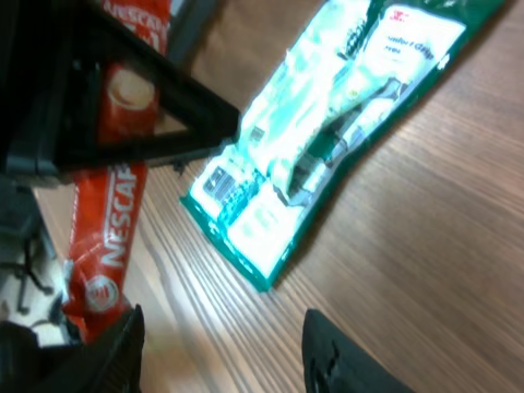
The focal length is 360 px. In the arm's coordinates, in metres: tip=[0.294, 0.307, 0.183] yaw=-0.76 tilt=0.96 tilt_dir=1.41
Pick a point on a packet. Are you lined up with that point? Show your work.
Packet: pixel (372, 52)
Spot straight below the gripper: (402, 317)
Offset right in the image ≈ 0.010 m, ignoring height (the point only appears left of the landing spot because of the viewpoint)
Offset up in the image ≈ 0.201 m
Image right, in the arm's axes = (cos(yaw), sin(yaw)) = (cos(-0.76), sin(-0.76)) = (0.725, -0.689)
Image up, in the arm's axes = (-sin(yaw), cos(yaw)) = (0.689, 0.725)
Move = offset right × image right + offset up × image up = 0.010 × (0.725, -0.689) + 0.201 × (0.689, 0.725) = (0.146, 0.139) m
New position = tip + move = (0.294, 0.307) + (0.146, 0.139) = (0.440, 0.446) m
Distance to move = √(0.146² + 0.139²) = 0.202 m
Lined up (within 0.02 m)? 0.202 ≥ 0.02, so no
